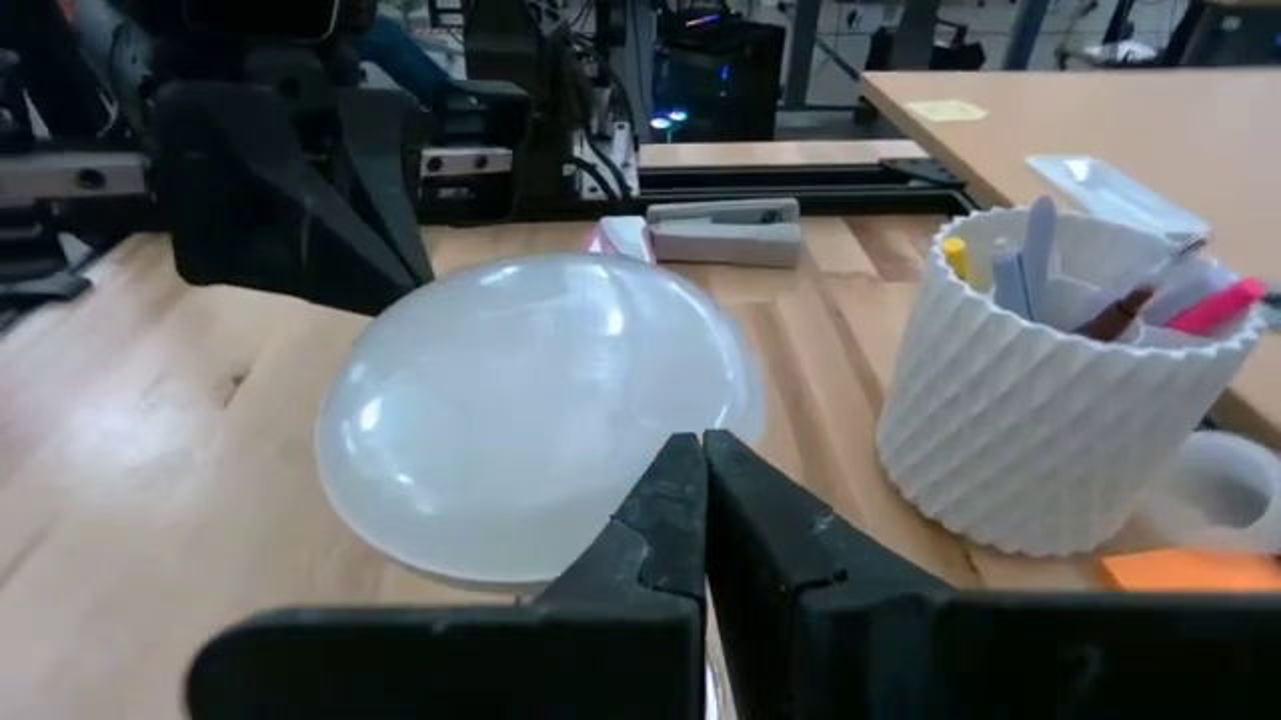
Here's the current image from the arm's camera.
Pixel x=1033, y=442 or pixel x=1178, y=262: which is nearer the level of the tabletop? pixel x=1033, y=442
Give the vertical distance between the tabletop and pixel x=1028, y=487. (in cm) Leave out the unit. 5.0
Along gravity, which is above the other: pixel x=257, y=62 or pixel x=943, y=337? pixel x=257, y=62
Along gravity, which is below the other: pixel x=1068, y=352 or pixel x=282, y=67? pixel x=1068, y=352
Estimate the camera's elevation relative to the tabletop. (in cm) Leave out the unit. 25.5
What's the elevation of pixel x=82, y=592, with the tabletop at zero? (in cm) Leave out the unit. 0.0
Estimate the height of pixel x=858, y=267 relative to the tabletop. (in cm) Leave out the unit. 0.0
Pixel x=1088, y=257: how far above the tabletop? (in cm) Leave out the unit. 11.2
